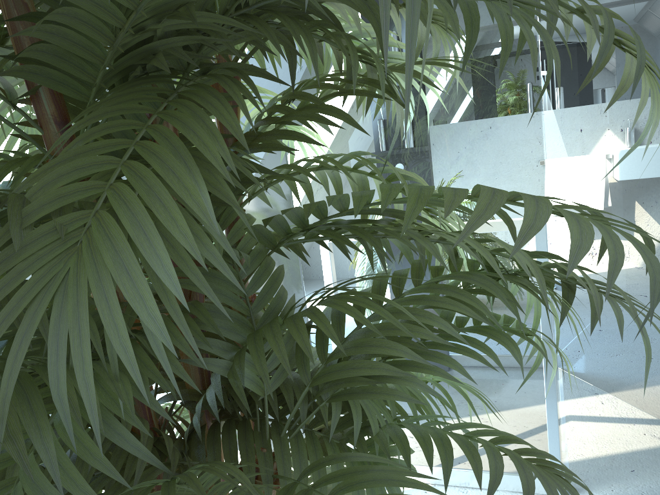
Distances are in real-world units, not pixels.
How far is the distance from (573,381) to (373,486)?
231 cm

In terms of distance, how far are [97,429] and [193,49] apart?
350mm

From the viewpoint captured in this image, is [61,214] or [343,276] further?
[343,276]

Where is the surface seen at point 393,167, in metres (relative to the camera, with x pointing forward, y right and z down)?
(0.63, 0.07, -0.09)

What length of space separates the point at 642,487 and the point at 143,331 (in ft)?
5.77

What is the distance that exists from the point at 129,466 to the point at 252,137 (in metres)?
0.34

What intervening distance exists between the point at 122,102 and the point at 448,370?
4.97ft

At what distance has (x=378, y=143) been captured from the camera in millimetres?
1704

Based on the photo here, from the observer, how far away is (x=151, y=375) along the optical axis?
0.43 metres

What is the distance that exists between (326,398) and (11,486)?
0.28 m

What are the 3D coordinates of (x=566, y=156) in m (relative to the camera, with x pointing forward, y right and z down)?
(2.35, 0.97, -0.37)

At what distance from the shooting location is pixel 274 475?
0.53 meters

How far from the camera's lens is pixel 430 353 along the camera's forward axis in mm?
576

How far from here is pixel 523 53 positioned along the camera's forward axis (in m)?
1.52

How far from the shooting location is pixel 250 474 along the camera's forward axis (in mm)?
500

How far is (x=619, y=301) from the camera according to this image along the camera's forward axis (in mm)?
611

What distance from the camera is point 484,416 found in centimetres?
175

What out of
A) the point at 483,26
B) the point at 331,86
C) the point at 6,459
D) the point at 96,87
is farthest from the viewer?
the point at 483,26

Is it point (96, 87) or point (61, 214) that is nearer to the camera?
point (61, 214)

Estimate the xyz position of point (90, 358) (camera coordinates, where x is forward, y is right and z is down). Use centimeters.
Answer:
(28, -12, 5)

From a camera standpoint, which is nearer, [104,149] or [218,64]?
[104,149]

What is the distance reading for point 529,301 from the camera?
0.75 metres

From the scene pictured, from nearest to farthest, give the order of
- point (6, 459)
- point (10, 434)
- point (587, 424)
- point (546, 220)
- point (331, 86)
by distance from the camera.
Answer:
point (10, 434) → point (546, 220) → point (6, 459) → point (331, 86) → point (587, 424)
